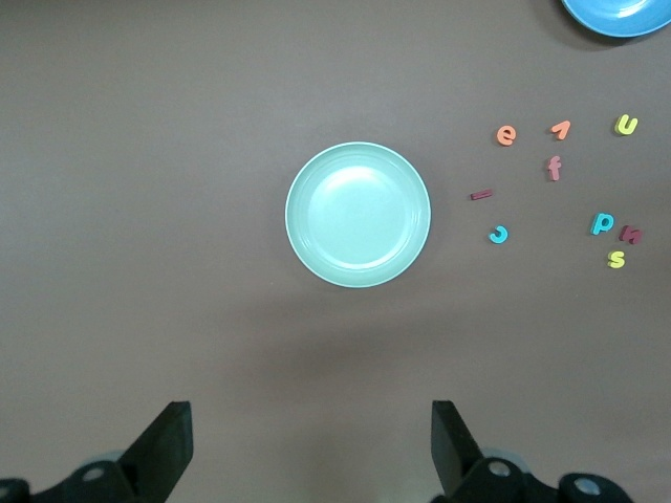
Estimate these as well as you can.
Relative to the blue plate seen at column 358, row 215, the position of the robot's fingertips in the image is lower.
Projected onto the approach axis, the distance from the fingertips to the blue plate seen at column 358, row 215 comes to 41.6 cm.
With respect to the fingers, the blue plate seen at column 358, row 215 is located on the right.
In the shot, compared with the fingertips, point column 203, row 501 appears lower.
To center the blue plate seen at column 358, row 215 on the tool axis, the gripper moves 3.7 cm right and 8.3 cm up.
